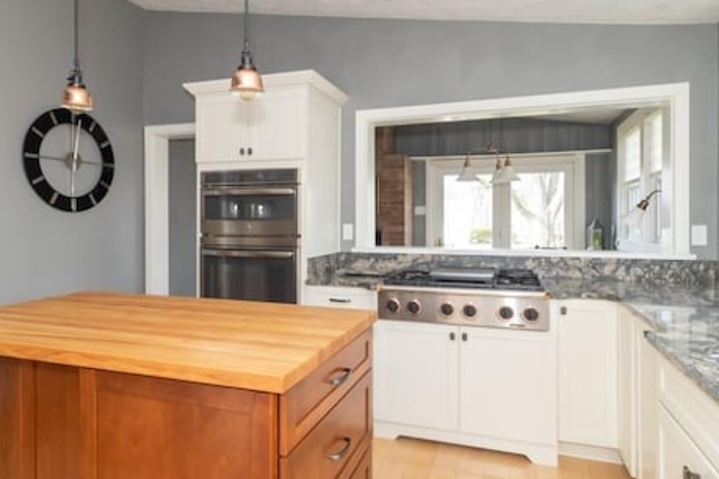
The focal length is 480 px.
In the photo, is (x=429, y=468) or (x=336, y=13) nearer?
(x=429, y=468)

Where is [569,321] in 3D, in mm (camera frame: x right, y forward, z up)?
(1097, 2570, -431)

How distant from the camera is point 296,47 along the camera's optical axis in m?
3.58

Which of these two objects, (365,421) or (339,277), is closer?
(365,421)

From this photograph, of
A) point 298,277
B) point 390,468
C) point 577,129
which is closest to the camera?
point 390,468

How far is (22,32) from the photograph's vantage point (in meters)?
2.95

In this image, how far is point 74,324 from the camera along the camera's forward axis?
1.56 meters

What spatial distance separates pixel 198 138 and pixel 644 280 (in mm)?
2965

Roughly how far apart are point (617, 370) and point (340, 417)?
1.68 m

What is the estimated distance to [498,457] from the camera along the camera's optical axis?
266 cm

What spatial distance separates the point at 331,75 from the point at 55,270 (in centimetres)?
236

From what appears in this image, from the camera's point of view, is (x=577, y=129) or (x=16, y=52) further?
(x=577, y=129)

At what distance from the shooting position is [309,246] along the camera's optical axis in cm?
306

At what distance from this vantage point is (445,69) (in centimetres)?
328

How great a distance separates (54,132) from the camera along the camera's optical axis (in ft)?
10.4

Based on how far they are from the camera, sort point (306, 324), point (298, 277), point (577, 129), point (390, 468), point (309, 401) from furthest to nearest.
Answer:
point (577, 129) > point (298, 277) > point (390, 468) > point (306, 324) > point (309, 401)

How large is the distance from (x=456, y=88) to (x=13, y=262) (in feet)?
10.1

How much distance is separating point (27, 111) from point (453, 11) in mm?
2803

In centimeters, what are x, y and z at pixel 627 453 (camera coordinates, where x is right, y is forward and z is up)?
(128, 236, -102)

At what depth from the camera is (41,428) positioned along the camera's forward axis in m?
1.45

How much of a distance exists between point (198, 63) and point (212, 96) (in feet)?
2.90

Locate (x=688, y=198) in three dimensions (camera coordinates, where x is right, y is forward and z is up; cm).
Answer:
(190, 286, 24)

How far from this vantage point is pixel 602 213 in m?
4.88
